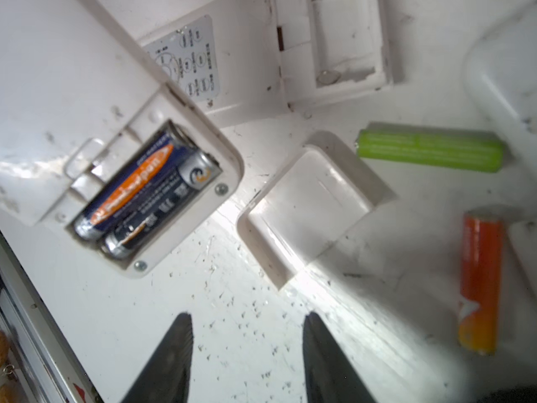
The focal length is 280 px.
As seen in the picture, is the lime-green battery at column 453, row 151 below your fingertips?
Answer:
no
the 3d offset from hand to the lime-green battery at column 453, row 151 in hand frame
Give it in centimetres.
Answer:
6.9 cm right, 4.9 cm up, 2.3 cm forward
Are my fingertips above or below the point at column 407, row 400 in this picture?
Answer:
above
